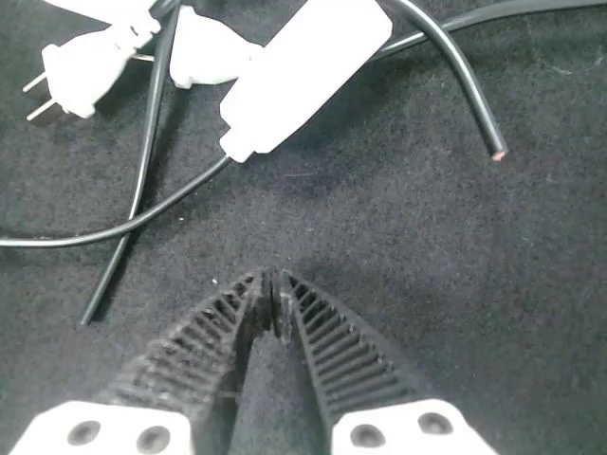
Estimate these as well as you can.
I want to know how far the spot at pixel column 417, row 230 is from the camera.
The spot at pixel column 417, row 230 sits about 13.3 cm away.
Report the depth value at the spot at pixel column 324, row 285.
The depth is 13.3 cm.
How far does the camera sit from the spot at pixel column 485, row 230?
Somewhere near 13.2 cm.
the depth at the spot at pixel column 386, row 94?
Its depth is about 13.8 cm.
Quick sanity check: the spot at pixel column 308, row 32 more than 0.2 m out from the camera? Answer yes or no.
No.
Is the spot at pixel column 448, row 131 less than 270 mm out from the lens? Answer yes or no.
Yes.
